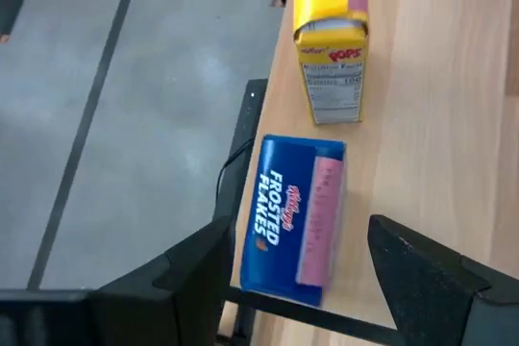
To touch the yellow box at (330,20), the robot must shift its gripper 0.6 in right, 3.0 in up and 2.9 in forward.
From the fingertips, the distance to the blue cereal box at (296,207) comes to 0.9 in.
